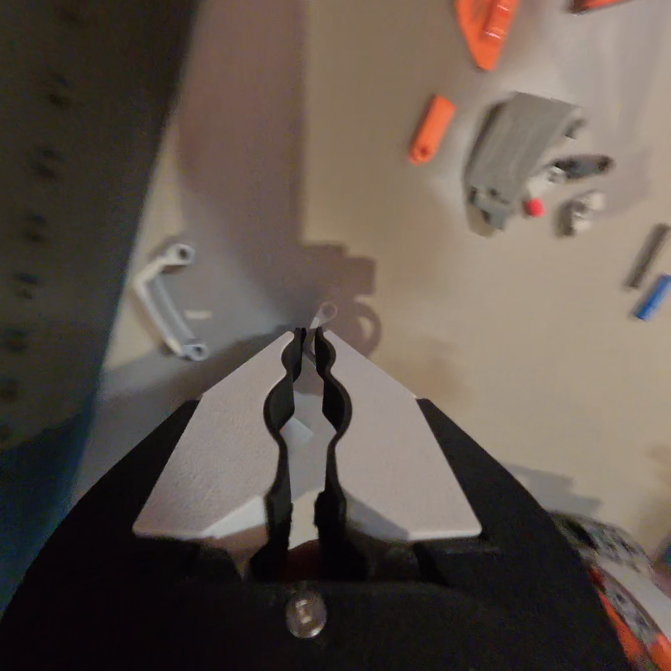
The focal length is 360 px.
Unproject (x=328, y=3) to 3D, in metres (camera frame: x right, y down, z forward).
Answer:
(-0.004, -0.117, 0.139)

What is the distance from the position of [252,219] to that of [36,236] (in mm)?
77

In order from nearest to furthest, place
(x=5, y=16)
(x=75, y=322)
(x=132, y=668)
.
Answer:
(x=132, y=668) → (x=5, y=16) → (x=75, y=322)

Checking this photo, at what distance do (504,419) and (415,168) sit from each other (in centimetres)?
14.4

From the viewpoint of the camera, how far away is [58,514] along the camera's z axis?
0.16 meters

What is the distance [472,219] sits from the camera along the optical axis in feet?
0.57

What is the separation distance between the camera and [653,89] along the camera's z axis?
173mm

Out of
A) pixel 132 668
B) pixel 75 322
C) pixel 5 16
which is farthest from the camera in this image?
pixel 75 322

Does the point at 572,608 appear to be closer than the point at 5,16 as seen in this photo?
Yes

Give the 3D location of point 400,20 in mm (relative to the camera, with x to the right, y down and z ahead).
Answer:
(23, -114, 145)

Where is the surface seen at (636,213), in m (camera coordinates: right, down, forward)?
(0.142, -0.056, 0.189)

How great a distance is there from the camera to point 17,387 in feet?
0.43

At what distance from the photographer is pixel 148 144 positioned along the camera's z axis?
0.13 m

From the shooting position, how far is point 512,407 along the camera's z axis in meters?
0.21

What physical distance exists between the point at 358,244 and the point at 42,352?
137mm

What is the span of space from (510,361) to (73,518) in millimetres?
200

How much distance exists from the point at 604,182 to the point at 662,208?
0.04m

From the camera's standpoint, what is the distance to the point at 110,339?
15.2 centimetres

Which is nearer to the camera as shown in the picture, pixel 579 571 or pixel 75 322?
pixel 579 571

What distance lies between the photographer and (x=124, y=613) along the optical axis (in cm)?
4.4

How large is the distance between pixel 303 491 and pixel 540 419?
0.14m

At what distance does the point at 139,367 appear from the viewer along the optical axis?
160 mm
